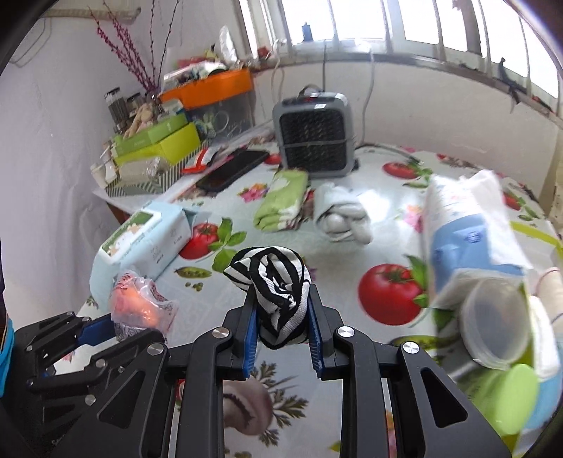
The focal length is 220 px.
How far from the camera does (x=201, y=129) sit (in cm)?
57.6

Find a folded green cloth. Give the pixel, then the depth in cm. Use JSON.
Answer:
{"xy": [282, 200], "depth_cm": 24.8}

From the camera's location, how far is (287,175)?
296 mm

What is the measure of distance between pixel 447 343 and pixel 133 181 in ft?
2.04

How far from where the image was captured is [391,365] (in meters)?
0.06

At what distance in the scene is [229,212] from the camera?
314mm

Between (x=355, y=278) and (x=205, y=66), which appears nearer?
(x=355, y=278)

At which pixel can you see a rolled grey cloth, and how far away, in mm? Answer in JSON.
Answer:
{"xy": [341, 215], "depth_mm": 208}

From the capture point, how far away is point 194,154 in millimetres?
500

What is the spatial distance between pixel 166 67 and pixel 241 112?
312 millimetres

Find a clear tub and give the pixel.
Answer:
(493, 324)

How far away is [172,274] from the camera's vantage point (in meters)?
0.24

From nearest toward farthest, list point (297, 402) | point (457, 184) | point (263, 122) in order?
1. point (297, 402)
2. point (457, 184)
3. point (263, 122)

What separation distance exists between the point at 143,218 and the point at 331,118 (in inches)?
11.28

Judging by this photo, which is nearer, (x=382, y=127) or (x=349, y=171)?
(x=349, y=171)

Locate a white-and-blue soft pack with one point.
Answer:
[468, 232]

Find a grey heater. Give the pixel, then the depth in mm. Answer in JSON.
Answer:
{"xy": [313, 137], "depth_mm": 289}

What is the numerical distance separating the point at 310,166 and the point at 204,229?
7.28 inches

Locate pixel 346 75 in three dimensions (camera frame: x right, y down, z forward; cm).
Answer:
(17.5, -42.1, 43.3)

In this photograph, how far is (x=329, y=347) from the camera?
0.07m

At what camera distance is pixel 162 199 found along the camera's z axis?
408 millimetres

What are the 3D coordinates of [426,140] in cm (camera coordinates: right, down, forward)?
(38.6, -25.2, 43.2)
